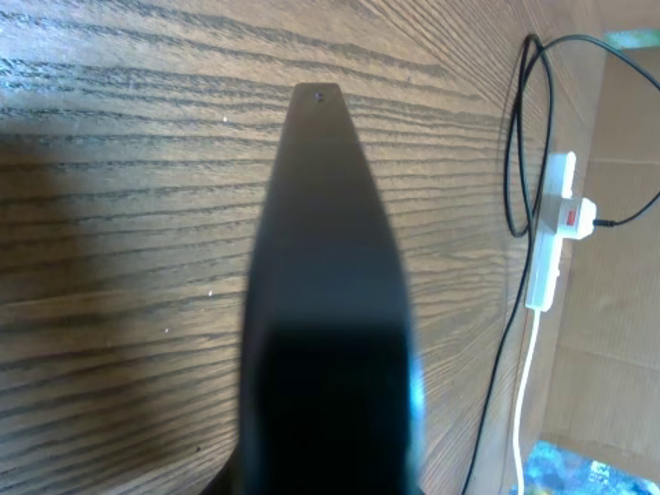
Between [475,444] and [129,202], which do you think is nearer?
[129,202]

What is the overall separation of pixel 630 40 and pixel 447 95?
784 millimetres

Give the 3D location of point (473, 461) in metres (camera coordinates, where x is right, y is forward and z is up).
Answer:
(0.160, 0.497, -0.238)

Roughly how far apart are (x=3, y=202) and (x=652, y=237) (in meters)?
1.00

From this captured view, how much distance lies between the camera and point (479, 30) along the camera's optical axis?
0.31 meters

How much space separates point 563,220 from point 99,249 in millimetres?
555

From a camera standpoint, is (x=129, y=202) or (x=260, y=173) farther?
(x=260, y=173)

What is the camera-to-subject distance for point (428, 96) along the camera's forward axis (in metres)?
0.27

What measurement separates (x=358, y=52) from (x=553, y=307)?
2.482 feet

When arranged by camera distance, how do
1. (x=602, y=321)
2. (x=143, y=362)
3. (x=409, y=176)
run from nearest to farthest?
(x=143, y=362), (x=409, y=176), (x=602, y=321)

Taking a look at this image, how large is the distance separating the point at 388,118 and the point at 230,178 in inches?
4.35

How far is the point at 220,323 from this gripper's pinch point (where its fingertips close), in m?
0.07

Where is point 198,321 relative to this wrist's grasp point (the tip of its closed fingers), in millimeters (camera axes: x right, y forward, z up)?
(-42, 55, 9)

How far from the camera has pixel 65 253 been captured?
11.2cm

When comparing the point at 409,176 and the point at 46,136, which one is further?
the point at 409,176

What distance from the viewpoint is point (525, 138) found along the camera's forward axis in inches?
18.24

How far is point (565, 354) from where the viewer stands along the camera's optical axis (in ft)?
3.05

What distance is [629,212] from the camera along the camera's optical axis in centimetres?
85.8

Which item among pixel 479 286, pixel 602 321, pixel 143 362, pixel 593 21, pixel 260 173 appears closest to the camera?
pixel 143 362

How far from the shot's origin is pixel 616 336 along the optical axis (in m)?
0.88

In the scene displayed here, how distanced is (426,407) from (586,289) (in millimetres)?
709

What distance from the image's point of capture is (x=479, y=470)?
0.53 metres

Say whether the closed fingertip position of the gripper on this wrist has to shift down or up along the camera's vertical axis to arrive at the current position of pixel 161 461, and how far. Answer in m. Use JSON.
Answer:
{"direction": "down", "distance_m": 0.037}

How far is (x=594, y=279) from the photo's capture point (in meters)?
0.90

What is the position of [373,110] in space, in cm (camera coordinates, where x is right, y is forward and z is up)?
(2.1, 21.9, 6.7)

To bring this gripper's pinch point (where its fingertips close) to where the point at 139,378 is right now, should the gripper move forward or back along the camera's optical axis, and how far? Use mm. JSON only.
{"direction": "forward", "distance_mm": 40}

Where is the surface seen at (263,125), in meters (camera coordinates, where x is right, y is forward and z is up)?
(-0.024, 0.161, 0.044)
